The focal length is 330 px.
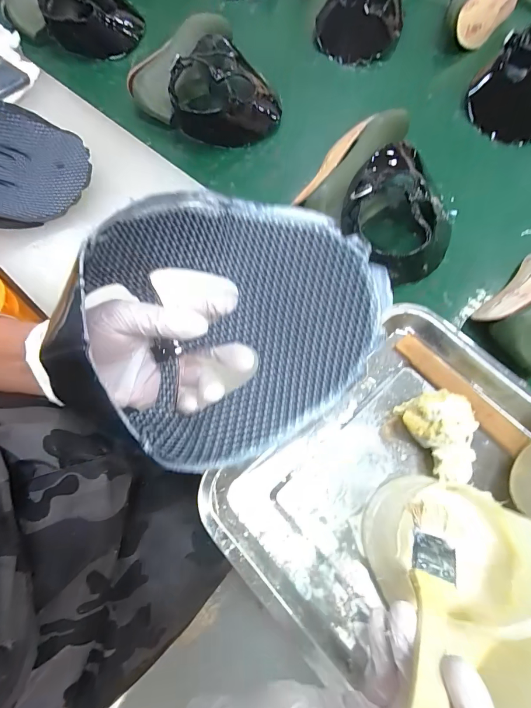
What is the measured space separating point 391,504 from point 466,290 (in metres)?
0.31

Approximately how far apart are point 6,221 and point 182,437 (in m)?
0.37

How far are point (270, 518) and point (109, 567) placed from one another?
17.3 centimetres

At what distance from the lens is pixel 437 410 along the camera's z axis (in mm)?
276

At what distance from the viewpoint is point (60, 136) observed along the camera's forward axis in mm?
429

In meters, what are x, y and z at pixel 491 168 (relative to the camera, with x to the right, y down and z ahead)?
(0.348, -0.283, 0.534)

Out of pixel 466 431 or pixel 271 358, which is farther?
pixel 466 431

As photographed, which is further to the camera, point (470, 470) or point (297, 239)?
point (470, 470)

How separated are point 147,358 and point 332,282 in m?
0.14

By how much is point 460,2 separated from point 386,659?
883 millimetres

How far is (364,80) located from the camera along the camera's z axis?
0.63m

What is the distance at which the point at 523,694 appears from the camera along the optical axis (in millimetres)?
170

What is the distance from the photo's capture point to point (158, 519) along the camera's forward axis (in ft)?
1.21

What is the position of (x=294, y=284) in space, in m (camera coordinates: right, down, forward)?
(0.020, -0.046, 0.226)

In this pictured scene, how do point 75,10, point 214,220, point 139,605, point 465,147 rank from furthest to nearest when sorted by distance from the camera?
point 75,10, point 465,147, point 139,605, point 214,220

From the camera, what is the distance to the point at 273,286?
22.9 cm

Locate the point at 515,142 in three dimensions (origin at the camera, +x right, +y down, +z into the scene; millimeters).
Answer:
(382, -321, 532)

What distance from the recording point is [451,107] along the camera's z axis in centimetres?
56.8

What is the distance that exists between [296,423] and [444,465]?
14.4 cm

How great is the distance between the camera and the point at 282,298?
22.9cm

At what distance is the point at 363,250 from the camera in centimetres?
21.8

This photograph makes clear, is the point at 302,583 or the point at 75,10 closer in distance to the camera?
the point at 302,583

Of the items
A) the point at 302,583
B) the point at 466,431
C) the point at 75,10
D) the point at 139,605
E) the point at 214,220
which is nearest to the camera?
the point at 214,220
